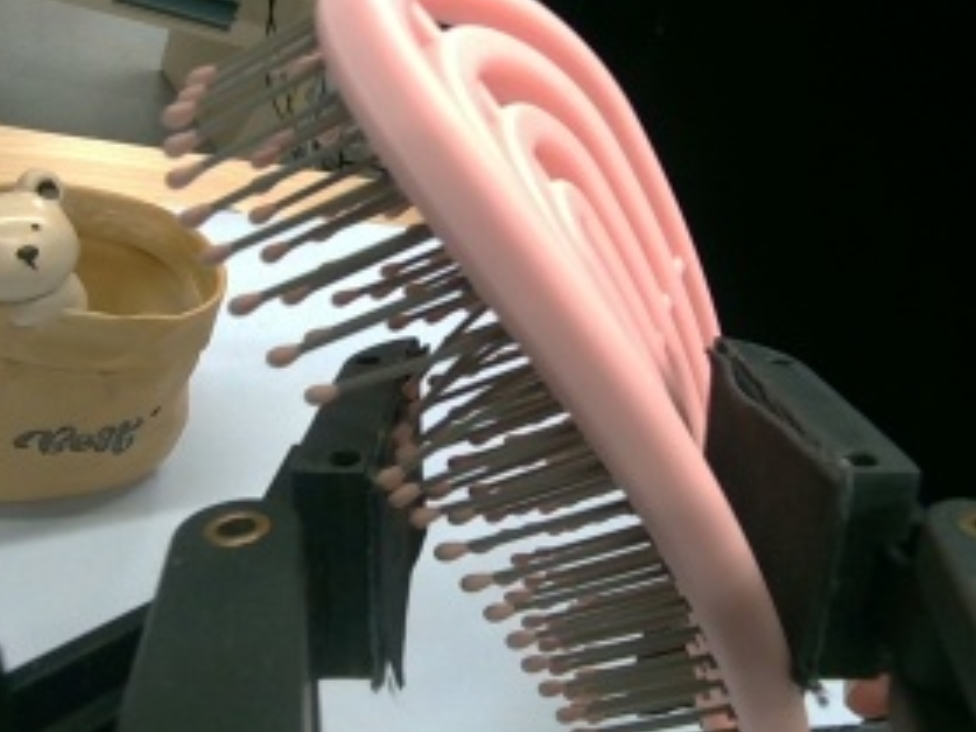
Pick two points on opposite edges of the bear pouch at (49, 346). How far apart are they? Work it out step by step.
True size ≈ 9.7 cm
Edge pixels: (26, 497), (74, 186)
Size in the image = √((74 − 26)² + (497 − 186)²) = 315 px
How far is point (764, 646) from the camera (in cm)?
7.5
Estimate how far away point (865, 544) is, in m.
0.074
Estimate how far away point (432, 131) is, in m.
0.061
